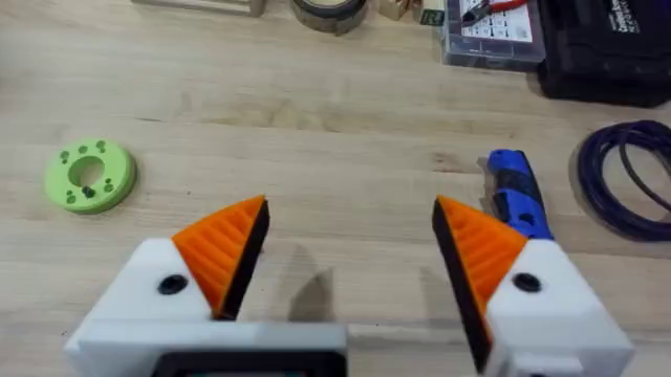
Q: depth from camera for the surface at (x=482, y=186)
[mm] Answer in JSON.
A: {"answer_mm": 463}
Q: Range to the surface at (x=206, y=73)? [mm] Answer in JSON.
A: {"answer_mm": 506}
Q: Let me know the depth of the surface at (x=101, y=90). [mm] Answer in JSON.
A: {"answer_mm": 489}
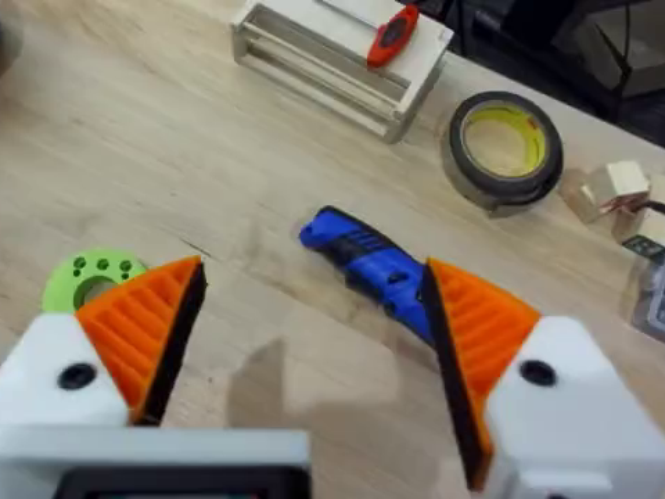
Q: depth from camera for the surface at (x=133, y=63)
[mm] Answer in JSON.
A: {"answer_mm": 499}
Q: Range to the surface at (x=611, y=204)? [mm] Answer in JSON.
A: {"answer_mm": 468}
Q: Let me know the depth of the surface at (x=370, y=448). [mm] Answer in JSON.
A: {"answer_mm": 415}
